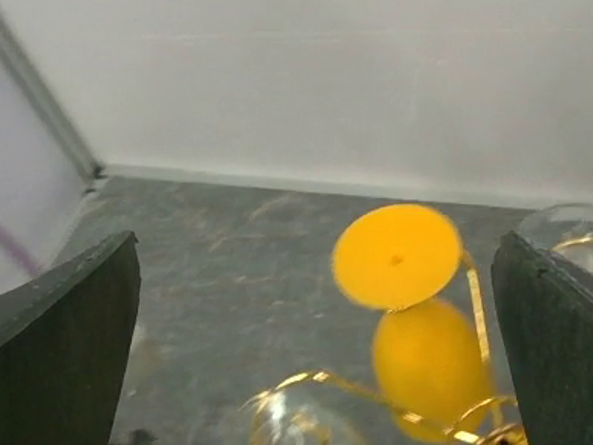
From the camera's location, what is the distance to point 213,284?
33.83 inches

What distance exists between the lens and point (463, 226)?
2.668 ft

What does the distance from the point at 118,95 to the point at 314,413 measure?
0.719 metres

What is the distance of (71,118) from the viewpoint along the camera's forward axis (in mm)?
1036

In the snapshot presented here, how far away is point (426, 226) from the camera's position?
393mm

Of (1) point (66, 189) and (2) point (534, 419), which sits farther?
(1) point (66, 189)

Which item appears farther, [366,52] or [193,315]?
[193,315]

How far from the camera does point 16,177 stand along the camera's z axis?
98.6 cm

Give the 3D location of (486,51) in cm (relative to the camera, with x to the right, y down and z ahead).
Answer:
(20.3, -18.3, 68.8)

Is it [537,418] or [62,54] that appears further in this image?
[62,54]

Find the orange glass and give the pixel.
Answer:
(397, 257)

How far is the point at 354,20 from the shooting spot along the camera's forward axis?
0.715 m

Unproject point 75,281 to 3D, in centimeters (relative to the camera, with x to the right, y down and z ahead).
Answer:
(-3.7, 1.0, 11.3)

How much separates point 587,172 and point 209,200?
1.674 feet

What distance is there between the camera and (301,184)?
932 millimetres

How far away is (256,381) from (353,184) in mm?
299

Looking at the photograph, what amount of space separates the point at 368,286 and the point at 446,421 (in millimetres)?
139

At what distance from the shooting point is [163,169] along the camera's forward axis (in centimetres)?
103.8
